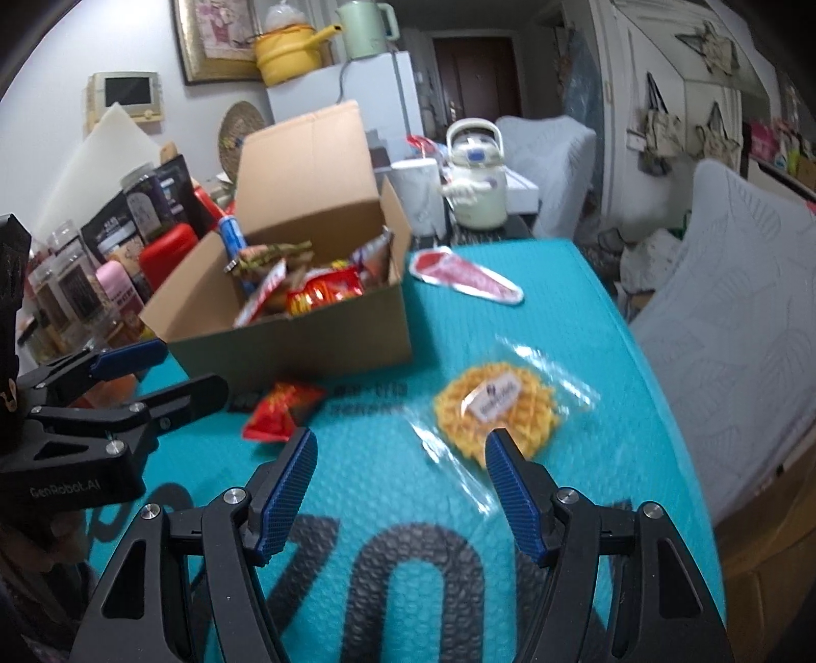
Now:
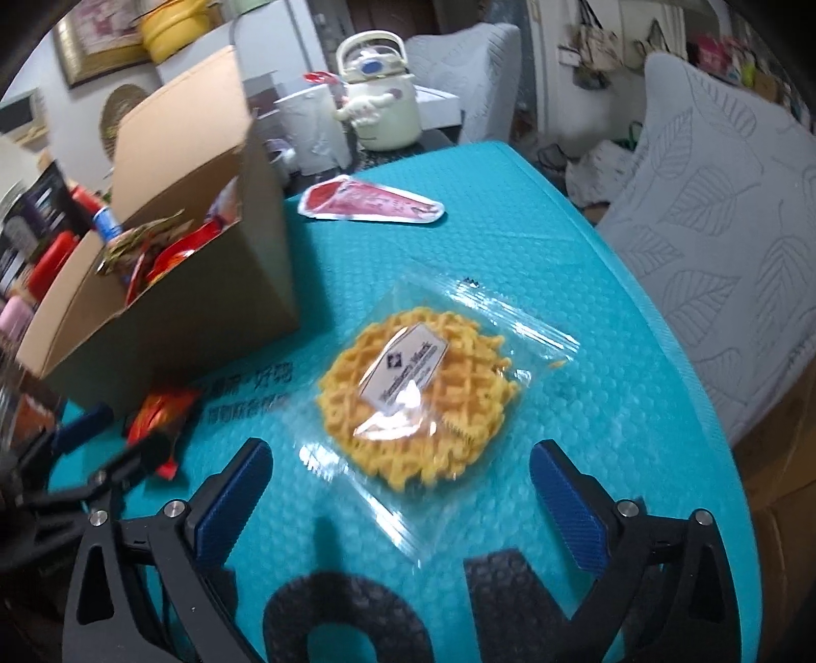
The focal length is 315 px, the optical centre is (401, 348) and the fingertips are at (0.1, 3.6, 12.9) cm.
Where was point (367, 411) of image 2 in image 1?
[470, 418]
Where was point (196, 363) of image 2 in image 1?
[319, 369]
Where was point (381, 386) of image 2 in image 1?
[481, 404]
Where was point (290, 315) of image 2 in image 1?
[408, 352]
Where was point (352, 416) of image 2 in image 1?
[460, 420]
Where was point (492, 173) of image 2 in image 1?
[560, 269]
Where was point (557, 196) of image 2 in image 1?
[604, 295]
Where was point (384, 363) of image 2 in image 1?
[485, 391]
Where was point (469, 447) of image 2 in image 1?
[529, 446]
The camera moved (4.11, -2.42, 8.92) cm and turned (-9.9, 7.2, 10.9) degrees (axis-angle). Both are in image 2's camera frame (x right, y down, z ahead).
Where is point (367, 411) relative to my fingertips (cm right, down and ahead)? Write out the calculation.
Match in image 1: (470, 418)
Lens distortion: small
Without the rotation = (470, 418) rotated by (9.9, -7.2, -10.9) degrees = (435, 352)
Disparity in x = 435 - 367 = 68 px
Pixels from centre = 435 - 401 = 34 px
Depth = (focal length * move right - pixels from centre * move ahead) / disparity = (315 * 4.11 - 34 * 8.92) / 68 = (1294.65 - 303.28) / 68 = 991.37 / 68 = 14.6 cm
Right of the camera = (x - centre x) * depth / focal length = (367 - 401) * 14.6 / 315 = -1.6 cm
Down from the camera = (y - centre y) * depth / focal length = (411 - 348) * 14.6 / 315 = 2.9 cm
Offset = (right, down, depth) - fingertips = (-1.6, 2.9, 14.6) - (0.1, 3.6, 12.9) = (-1.7, -0.7, 1.7) cm
Between the fingers? no
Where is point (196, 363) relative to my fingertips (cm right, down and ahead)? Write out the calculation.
Match in image 1: (319, 369)
Lens distortion: too large to triangulate
Estimated depth ≈ 20.7 cm
Right of the camera ≈ -15.9 cm
Down from the camera ≈ 1.2 cm
Offset = (right, down, depth) - fingertips = (-15.9, 1.2, 20.7) - (0.1, 3.6, 12.9) = (-16.0, -2.4, 7.8) cm
Between the fingers? no
